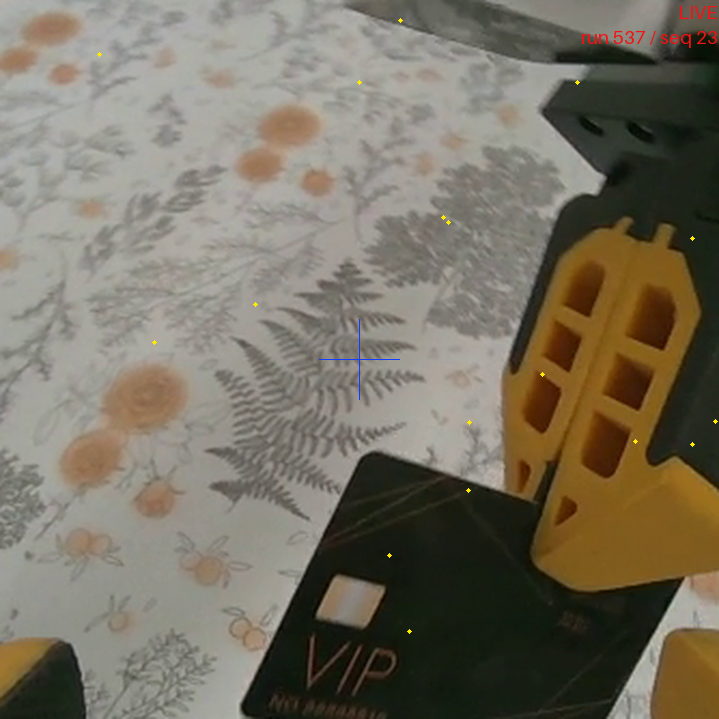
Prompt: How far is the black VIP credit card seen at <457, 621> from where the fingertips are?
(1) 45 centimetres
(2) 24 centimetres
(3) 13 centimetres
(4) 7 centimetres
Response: 4

